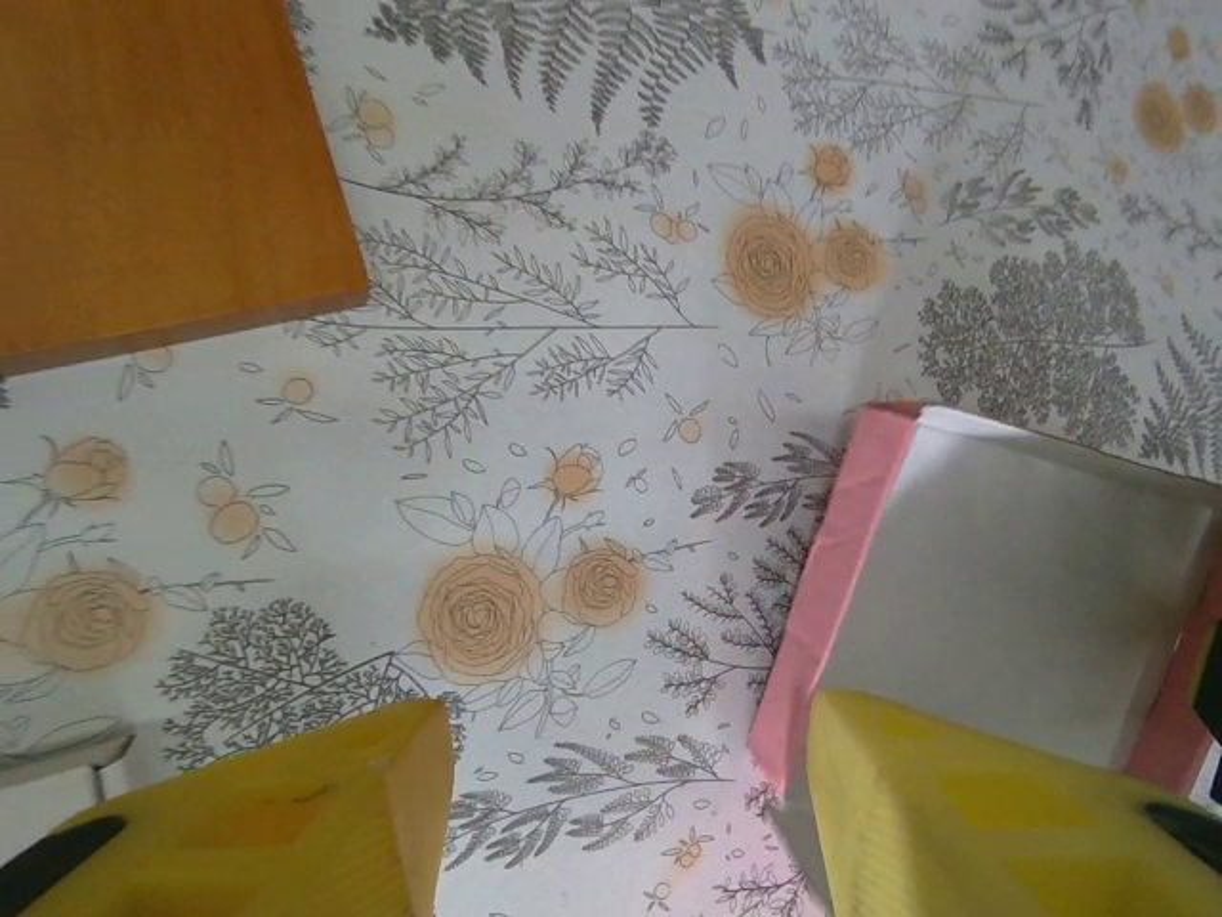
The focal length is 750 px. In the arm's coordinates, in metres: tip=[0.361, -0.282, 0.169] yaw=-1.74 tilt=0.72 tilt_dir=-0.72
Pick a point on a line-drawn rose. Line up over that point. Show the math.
Line-drawn rose: at (482, 606)
Where the gripper would land: (428, 639)
Offset right in the picture ≈ 0.017 m
Offset up in the picture ≈ 0.009 m
Picture right, in the arm's axes = (cos(yaw), sin(yaw)) = (cos(-1.74), sin(-1.74)) = (-0.168, -0.986)
Picture up, in the arm's axes = (-sin(yaw), cos(yaw)) = (0.986, -0.168)
Move = offset right × picture right + offset up × picture up = 0.017 × (-0.168, -0.986) + 0.009 × (0.986, -0.168) = (0.006, -0.018) m
New position = tip + move = (0.361, -0.282) + (0.006, -0.018) = (0.367, -0.300) m
Length of the move = √(0.006² + (-0.018)²) = 0.019 m
Lined up already (within 0.02 m)? 0.019 < 0.02, so yes
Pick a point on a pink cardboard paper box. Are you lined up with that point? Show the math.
Pink cardboard paper box: at (1003, 577)
Where the gripper would land: (428, 639)
Offset right in the picture ≈ 0.216 m
Offset up in the picture ≈ 0.014 m
Picture right, in the arm's axes = (cos(yaw), sin(yaw)) = (cos(-1.74), sin(-1.74)) = (-0.168, -0.986)
Picture up, in the arm's axes = (-sin(yaw), cos(yaw)) = (0.986, -0.168)
Move = offset right × picture right + offset up × picture up = 0.216 × (-0.168, -0.986) + 0.014 × (0.986, -0.168) = (-0.022, -0.215) m
New position = tip + move = (0.361, -0.282) + (-0.022, -0.215) = (0.339, -0.497) m
Length of the move = √((-0.022)² + (-0.215)²) = 0.216 m
Lined up (within 0.02 m)? 0.216 ≥ 0.02, so no
